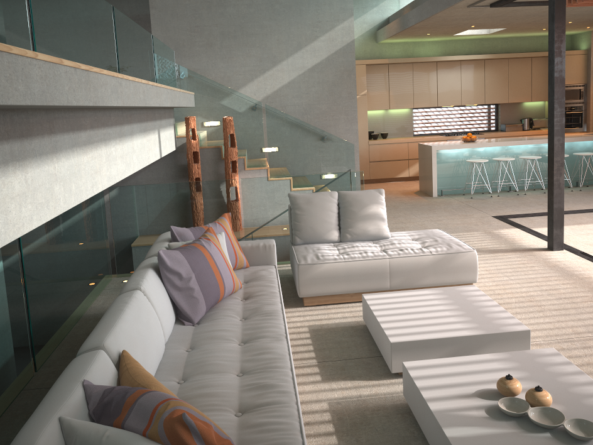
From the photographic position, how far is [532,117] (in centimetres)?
1228

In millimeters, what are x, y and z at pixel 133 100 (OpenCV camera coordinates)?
(-1092, -818, 3683)

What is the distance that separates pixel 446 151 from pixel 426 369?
7.20 m

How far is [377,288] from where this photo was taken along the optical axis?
4.82 metres

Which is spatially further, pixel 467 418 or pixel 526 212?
pixel 526 212

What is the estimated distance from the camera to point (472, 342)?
11.6 feet

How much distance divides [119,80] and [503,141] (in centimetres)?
801

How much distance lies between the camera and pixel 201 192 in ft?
19.4

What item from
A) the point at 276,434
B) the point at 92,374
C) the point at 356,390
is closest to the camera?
the point at 92,374

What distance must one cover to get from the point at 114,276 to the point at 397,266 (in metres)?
3.12

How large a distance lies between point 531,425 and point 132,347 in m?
1.85

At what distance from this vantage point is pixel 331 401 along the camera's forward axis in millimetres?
3333

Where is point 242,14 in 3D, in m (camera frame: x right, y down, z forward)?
(-0.88, -3.39, 8.82)

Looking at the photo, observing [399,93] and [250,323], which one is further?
[399,93]

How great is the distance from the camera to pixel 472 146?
9582 mm

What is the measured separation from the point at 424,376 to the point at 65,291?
298 cm

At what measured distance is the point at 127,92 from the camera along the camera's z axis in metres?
3.52

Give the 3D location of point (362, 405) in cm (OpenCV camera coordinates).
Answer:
(38, 104, 328)

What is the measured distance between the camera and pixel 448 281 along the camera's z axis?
15.9ft

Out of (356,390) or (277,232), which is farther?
(277,232)

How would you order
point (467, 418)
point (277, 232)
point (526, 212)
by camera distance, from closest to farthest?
point (467, 418) → point (277, 232) → point (526, 212)

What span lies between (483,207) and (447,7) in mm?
3091

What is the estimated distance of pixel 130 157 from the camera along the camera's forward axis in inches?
191
